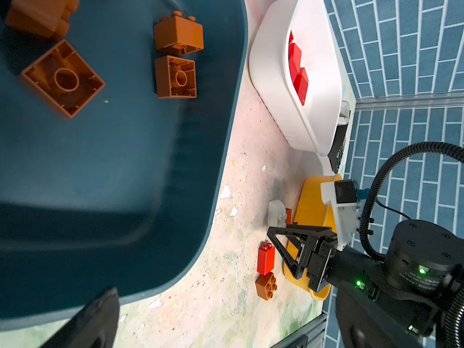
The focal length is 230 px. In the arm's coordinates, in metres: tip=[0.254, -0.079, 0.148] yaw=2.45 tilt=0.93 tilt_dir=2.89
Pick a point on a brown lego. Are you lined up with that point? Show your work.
Brown lego: at (61, 78)
Going straight down, the gripper lands at: (87, 218)
Gap right in the image ≈ -0.015 m
Gap up in the image ≈ 0.094 m
Image right, in the arm's axes = (cos(yaw), sin(yaw)) = (cos(2.45), sin(2.45)) = (-0.770, 0.638)
Image up, in the arm's axes = (-sin(yaw), cos(yaw)) = (-0.638, -0.770)
Move = gap right × image right + gap up × image up = -0.015 × (-0.770, 0.638) + 0.094 × (-0.638, -0.770) = (-0.048, -0.082) m
Goal = tip + move = (0.254, -0.079) + (-0.048, -0.082) = (0.206, -0.161) m
Distance to move = √((-0.048)² + (-0.082)²) = 0.095 m
Lined up (within 0.02 m)? 0.095 ≥ 0.02, so no
